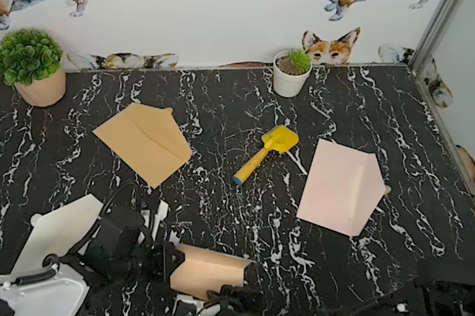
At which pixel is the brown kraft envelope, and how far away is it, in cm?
(150, 138), 109.1 cm
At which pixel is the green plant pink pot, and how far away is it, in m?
(30, 62), 1.038 m
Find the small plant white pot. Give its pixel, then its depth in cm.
(292, 65), 112.5 cm
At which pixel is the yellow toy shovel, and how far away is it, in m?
(281, 139), 1.089 m
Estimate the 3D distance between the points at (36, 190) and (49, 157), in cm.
8.9
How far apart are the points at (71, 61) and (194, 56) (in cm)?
33.1
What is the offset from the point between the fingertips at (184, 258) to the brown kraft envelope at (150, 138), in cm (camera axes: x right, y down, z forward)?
-7.7, -21.2, 21.4
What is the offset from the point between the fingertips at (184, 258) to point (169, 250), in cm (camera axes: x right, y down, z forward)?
-2.7, -4.2, -9.0
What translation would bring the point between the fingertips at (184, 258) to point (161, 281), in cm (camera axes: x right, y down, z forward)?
-4.0, 0.6, -10.3
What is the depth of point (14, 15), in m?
1.139
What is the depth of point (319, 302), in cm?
86.1
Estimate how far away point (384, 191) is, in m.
0.965
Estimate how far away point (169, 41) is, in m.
1.230
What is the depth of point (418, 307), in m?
0.482
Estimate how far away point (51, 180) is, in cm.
103.6
